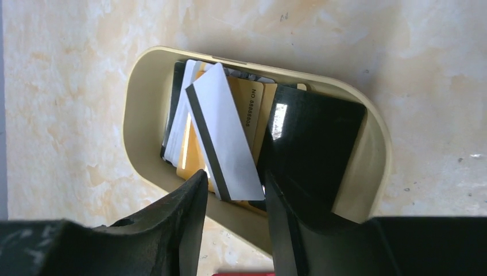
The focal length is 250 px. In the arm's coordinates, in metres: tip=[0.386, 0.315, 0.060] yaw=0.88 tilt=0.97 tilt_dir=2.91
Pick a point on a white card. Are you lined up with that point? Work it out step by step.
White card: pixel (221, 138)
Going straight down, the gripper lands at: (248, 170)
Gap right in the picture ≈ -0.020 m
Gap up in the picture ≈ 0.020 m
Picture right, in the arm's axes = (cos(yaw), sin(yaw)) = (cos(0.88), sin(0.88)) = (0.637, 0.771)
Picture up, in the arm's axes = (-sin(yaw), cos(yaw)) = (-0.771, 0.637)
Move = gap right × picture right + gap up × picture up = -0.020 × (0.637, 0.771) + 0.020 × (-0.771, 0.637) = (-0.028, -0.003) m
Goal = tip + move = (0.386, 0.315) + (-0.028, -0.003) = (0.358, 0.312) m
Distance to move = √((-0.028)² + (-0.003)²) = 0.028 m
Lined up (within 0.02 m)? 0.028 ≥ 0.02, so no
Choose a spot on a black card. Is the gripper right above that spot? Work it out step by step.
Black card: pixel (310, 138)
Going straight down, the gripper lands at: (248, 170)
Gap right in the picture ≈ 0.035 m
Gap up in the picture ≈ 0.021 m
Picture right, in the arm's axes = (cos(yaw), sin(yaw)) = (cos(0.88), sin(0.88)) = (0.637, 0.771)
Picture up, in the arm's axes = (-sin(yaw), cos(yaw)) = (-0.771, 0.637)
Move = gap right × picture right + gap up × picture up = 0.035 × (0.637, 0.771) + 0.021 × (-0.771, 0.637) = (0.006, 0.040) m
Goal = tip + move = (0.386, 0.315) + (0.006, 0.040) = (0.392, 0.355) m
Distance to move = √(0.006² + 0.040²) = 0.040 m
Lined up (within 0.02 m)? 0.040 ≥ 0.02, so no
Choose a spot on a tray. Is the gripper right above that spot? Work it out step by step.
Tray: pixel (140, 115)
Going straight down, the gripper lands at: (248, 170)
Gap right in the picture ≈ -0.104 m
Gap up in the picture ≈ 0.038 m
Picture right, in the arm's axes = (cos(yaw), sin(yaw)) = (cos(0.88), sin(0.88)) = (0.637, 0.771)
Picture up, in the arm's axes = (-sin(yaw), cos(yaw)) = (-0.771, 0.637)
Move = gap right × picture right + gap up × picture up = -0.104 × (0.637, 0.771) + 0.038 × (-0.771, 0.637) = (-0.096, -0.056) m
Goal = tip + move = (0.386, 0.315) + (-0.096, -0.056) = (0.290, 0.259) m
Distance to move = √((-0.096)² + (-0.056)²) = 0.111 m
Lined up (within 0.02 m)? 0.111 ≥ 0.02, so no
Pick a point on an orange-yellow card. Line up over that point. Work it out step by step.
Orange-yellow card: pixel (250, 109)
Going straight down, the gripper lands at: (248, 170)
Gap right in the picture ≈ -0.003 m
Gap up in the picture ≈ 0.040 m
Picture right, in the arm's axes = (cos(yaw), sin(yaw)) = (cos(0.88), sin(0.88)) = (0.637, 0.771)
Picture up, in the arm's axes = (-sin(yaw), cos(yaw)) = (-0.771, 0.637)
Move = gap right × picture right + gap up × picture up = -0.003 × (0.637, 0.771) + 0.040 × (-0.771, 0.637) = (-0.033, 0.023) m
Goal = tip + move = (0.386, 0.315) + (-0.033, 0.023) = (0.353, 0.338) m
Distance to move = √((-0.033)² + 0.023²) = 0.040 m
Lined up to begin with (within 0.02 m)? 0.040 ≥ 0.02, so no
